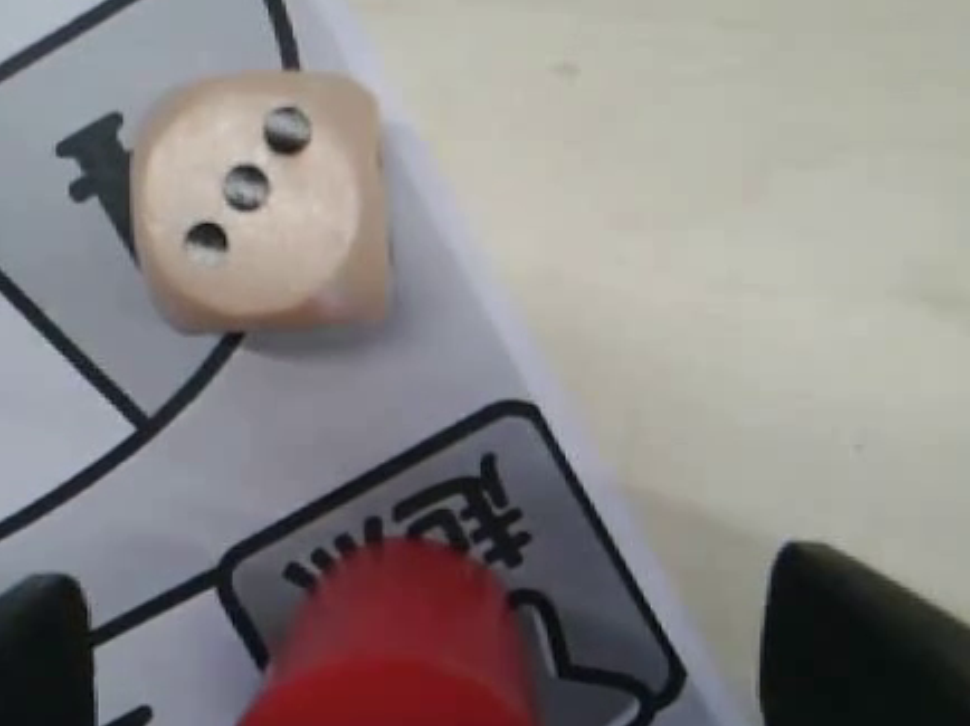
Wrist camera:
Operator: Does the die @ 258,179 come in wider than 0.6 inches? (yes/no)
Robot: Yes
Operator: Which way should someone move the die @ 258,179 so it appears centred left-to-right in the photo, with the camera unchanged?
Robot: Right
